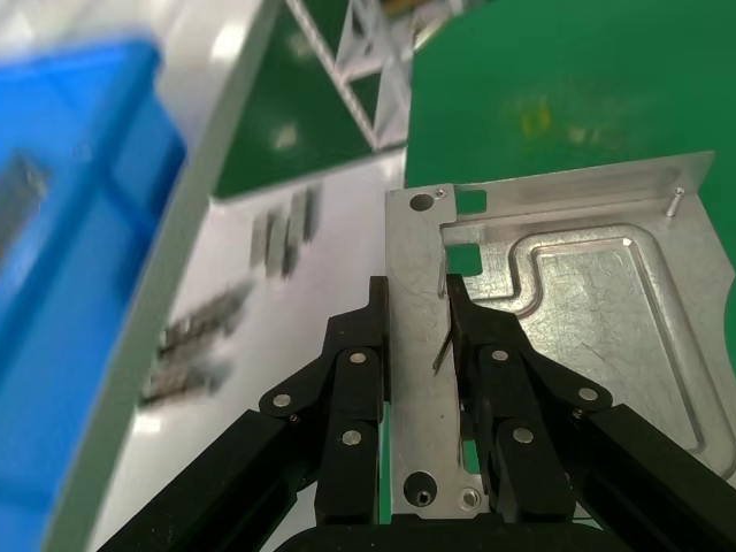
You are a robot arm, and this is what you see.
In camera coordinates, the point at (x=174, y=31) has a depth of 38.5 cm.
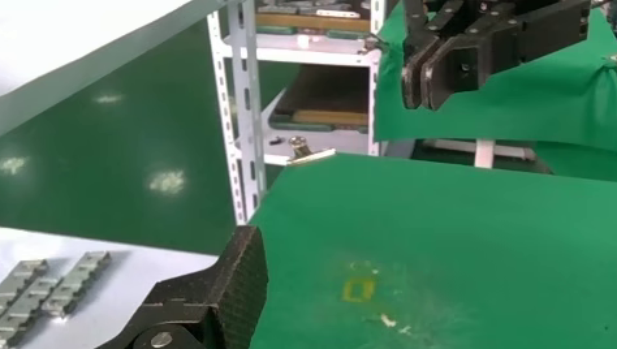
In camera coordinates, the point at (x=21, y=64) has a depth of 42.2 cm.
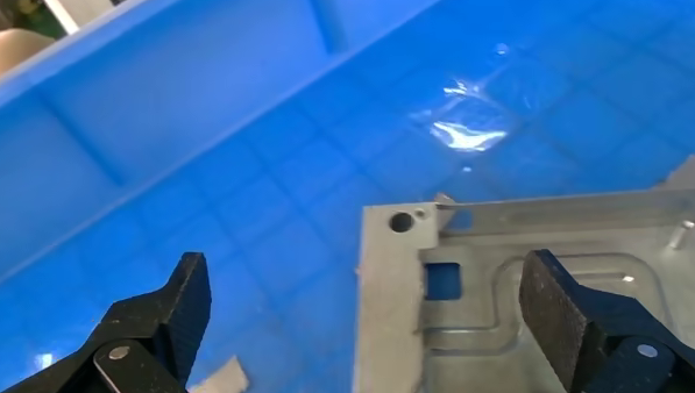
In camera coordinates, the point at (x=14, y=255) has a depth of 26.2 cm.
